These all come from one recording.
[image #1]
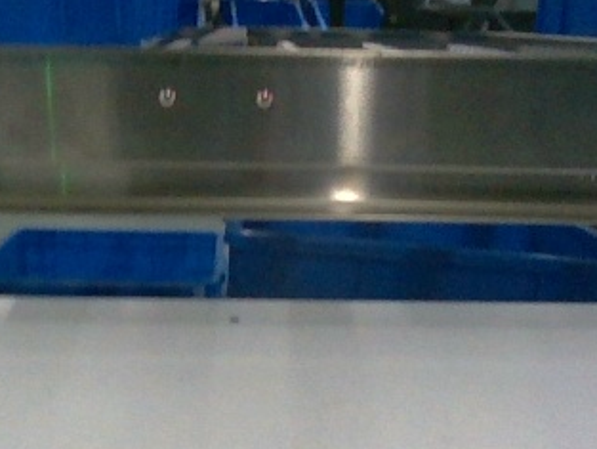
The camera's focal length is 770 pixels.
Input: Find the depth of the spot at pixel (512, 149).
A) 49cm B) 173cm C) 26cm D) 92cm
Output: A) 49cm
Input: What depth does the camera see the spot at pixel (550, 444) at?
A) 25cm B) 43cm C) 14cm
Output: B) 43cm
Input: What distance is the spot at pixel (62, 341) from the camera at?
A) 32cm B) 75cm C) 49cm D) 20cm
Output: C) 49cm
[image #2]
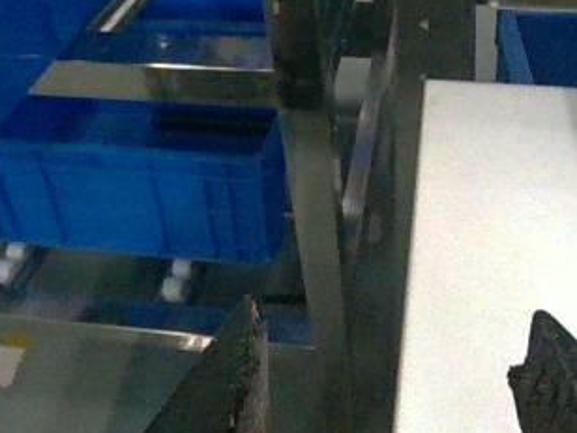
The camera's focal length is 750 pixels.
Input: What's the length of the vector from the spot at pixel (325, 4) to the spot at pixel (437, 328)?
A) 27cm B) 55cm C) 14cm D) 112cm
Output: A) 27cm
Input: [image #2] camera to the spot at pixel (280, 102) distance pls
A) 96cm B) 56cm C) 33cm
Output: B) 56cm
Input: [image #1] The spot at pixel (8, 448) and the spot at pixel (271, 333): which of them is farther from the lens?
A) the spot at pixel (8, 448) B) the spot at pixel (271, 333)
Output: B) the spot at pixel (271, 333)
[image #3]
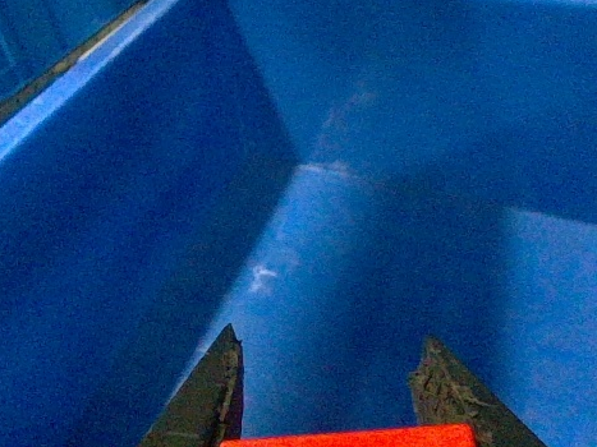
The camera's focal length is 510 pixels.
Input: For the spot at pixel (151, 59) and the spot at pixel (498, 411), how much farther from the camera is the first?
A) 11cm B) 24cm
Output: B) 24cm
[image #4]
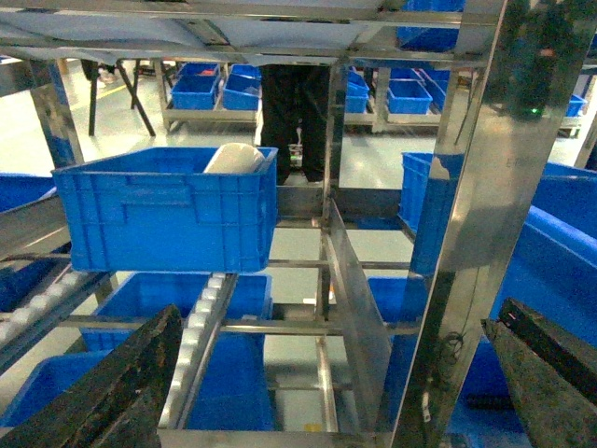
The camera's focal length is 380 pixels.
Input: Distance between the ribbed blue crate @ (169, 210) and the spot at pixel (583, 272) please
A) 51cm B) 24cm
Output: A) 51cm
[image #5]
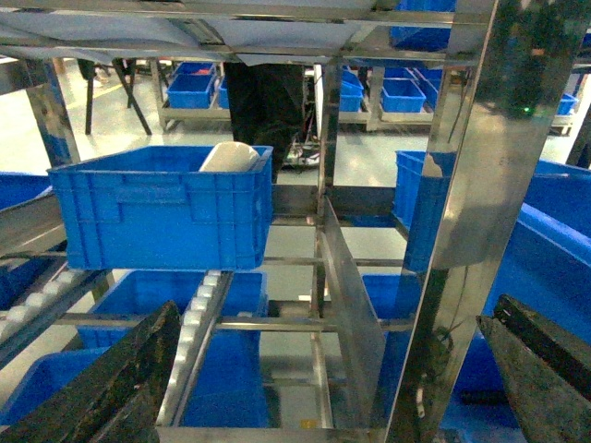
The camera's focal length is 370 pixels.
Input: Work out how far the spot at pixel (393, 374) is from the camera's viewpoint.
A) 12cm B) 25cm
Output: B) 25cm
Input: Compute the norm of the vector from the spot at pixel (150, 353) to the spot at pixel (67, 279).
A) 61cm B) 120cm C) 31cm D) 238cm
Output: A) 61cm
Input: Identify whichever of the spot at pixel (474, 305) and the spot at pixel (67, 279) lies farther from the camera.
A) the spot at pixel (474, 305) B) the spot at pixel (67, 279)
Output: B) the spot at pixel (67, 279)
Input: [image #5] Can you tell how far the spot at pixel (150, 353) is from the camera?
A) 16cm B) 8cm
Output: B) 8cm
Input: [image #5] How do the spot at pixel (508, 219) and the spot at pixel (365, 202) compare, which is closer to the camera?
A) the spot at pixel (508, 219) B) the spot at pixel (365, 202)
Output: A) the spot at pixel (508, 219)
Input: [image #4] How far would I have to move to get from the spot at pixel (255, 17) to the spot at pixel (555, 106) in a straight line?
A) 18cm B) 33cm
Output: B) 33cm
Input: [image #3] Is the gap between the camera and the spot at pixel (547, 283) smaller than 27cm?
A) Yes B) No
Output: B) No
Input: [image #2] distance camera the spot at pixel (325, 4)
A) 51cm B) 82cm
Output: A) 51cm
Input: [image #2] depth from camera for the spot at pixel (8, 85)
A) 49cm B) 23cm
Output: A) 49cm
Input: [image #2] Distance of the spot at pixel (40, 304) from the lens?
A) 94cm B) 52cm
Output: A) 94cm
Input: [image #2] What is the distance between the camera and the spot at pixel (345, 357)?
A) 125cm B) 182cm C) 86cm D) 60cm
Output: C) 86cm
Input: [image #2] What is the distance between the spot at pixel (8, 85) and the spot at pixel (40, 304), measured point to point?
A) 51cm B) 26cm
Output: A) 51cm
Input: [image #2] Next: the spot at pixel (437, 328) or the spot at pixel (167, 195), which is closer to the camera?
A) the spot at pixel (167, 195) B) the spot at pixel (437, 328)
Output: B) the spot at pixel (437, 328)
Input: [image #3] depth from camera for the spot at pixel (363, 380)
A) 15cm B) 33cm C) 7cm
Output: B) 33cm
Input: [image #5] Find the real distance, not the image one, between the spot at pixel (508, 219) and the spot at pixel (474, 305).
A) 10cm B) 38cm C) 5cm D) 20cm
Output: C) 5cm
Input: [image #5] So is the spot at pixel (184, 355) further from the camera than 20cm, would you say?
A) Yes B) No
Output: A) Yes
